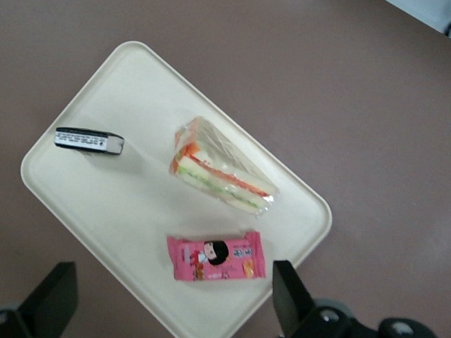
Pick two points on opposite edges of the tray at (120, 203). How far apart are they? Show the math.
True size: about 26.9 cm
Edge pixels: (105, 265), (237, 124)
Size in pixels = sqrt((237 - 105)^2 + (265 - 124)^2) = 193 px
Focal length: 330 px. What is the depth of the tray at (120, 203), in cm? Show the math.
Depth = focal length * true size / size in pixels = 330 * 26.9 / 193 = 46.0 cm
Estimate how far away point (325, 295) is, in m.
0.43
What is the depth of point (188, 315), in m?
0.45
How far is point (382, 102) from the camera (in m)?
0.43
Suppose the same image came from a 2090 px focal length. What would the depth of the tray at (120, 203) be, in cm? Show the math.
Depth = focal length * true size / size in pixels = 2090 * 26.9 / 193 = 291.3 cm
